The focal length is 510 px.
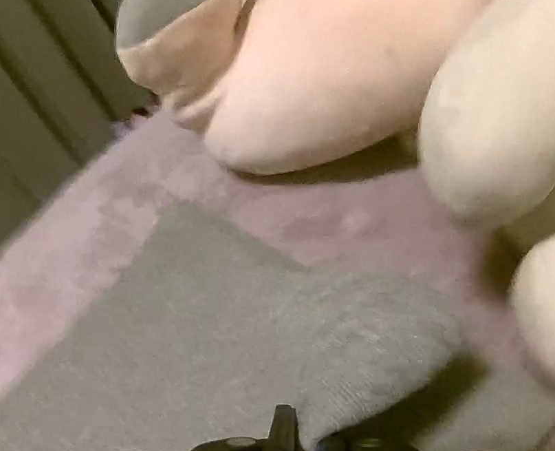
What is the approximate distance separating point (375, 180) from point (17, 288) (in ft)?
1.135

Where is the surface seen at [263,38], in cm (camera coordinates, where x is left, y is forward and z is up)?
(1.0, 30.1, 11.6)

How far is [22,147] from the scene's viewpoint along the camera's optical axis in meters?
1.144

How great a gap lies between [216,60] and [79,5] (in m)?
1.073

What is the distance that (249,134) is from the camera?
0.317 metres

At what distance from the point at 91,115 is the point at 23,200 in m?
0.273

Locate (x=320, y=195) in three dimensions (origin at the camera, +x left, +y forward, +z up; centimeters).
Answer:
(-2.9, 34.8, 2.1)

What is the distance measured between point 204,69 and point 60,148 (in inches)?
40.45

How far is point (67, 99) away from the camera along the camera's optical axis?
1189mm

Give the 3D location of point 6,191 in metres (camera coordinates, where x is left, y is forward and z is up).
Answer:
(0.669, 1.137, 0.103)

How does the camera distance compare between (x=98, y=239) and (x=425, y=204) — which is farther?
(x=98, y=239)

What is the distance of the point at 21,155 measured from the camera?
1.145 m

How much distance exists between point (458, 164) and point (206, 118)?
0.690 feet

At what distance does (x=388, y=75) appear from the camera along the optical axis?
0.863 feet

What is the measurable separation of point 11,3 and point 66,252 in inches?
37.34

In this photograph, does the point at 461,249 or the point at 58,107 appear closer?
the point at 461,249

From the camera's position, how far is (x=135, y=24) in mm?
294

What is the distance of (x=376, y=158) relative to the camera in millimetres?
353

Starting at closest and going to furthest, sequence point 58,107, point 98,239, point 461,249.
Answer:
point 461,249, point 98,239, point 58,107

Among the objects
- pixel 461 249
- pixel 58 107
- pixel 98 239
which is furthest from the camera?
pixel 58 107

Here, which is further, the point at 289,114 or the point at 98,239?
the point at 98,239

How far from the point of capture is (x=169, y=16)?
0.288m

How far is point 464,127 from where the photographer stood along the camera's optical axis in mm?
156
